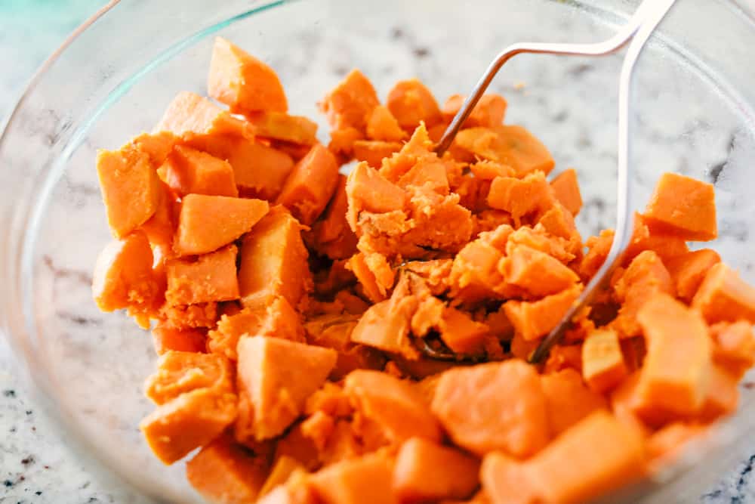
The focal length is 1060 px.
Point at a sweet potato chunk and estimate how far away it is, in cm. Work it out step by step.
Position in the image: (673, 357)
Edge pixels: (666, 294), (678, 413)
Apparent span = sqrt((678 - 666)**2 + (413 - 294)**2) = 120 px
True span ~ 3.8 cm
Depth = focal length * true span / apparent span = 1060 * 3.8 / 120 = 33.6 cm
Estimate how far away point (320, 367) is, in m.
0.390
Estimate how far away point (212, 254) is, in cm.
43.2
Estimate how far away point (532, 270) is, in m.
0.391
